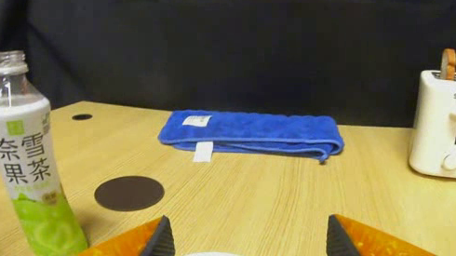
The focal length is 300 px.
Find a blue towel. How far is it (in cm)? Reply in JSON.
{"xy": [244, 132], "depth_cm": 60.2}
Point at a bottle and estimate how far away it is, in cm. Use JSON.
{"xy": [16, 109], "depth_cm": 17.1}
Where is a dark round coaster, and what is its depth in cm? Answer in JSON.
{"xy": [132, 193], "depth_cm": 38.1}
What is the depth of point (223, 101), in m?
0.763
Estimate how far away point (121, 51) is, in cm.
84.0
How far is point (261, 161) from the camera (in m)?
0.520
